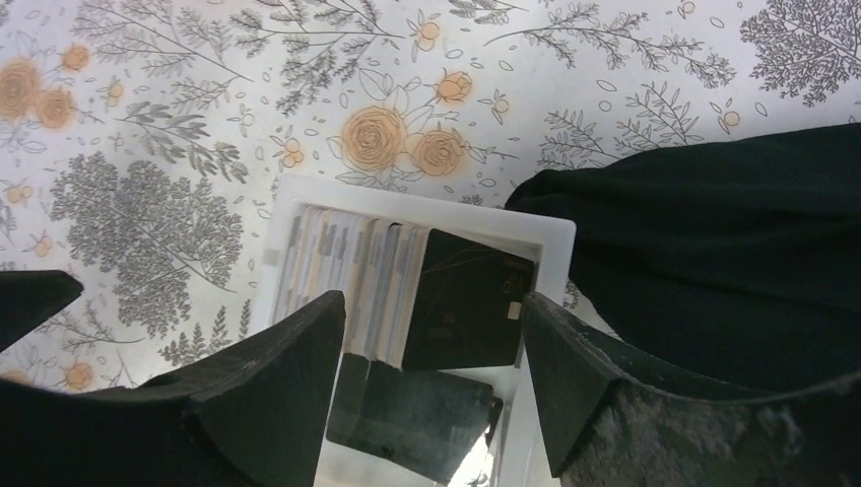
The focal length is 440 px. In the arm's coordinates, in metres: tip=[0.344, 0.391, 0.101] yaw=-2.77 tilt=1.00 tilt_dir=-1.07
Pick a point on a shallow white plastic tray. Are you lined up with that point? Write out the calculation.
Shallow white plastic tray: pixel (536, 237)
Spot straight below the gripper: (442, 301)
Offset right in the image ≈ 0.036 m
Offset up in the image ≈ 0.023 m
Image right, in the arm's axes = (cos(yaw), sin(yaw)) = (cos(-2.77), sin(-2.77)) = (-0.932, -0.363)
Image up, in the arm's axes = (-sin(yaw), cos(yaw)) = (0.363, -0.932)
Move = offset right * image right + offset up * image up = 0.036 * (-0.932, -0.363) + 0.023 * (0.363, -0.932) = (-0.025, -0.035) m
New position = tip + move = (0.344, 0.391) + (-0.025, -0.035) = (0.319, 0.356) m
Distance to move = sqrt((-0.025)^2 + (-0.035)^2) = 0.043 m
Lined up (within 0.02 m)? 0.043 >= 0.02, so no
